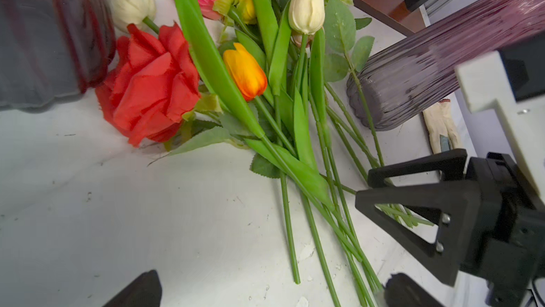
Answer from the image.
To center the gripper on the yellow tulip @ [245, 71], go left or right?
left
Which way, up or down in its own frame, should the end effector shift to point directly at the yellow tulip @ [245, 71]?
up
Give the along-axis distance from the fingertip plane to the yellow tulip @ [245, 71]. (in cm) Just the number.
14.1
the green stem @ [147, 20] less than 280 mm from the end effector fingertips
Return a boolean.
True
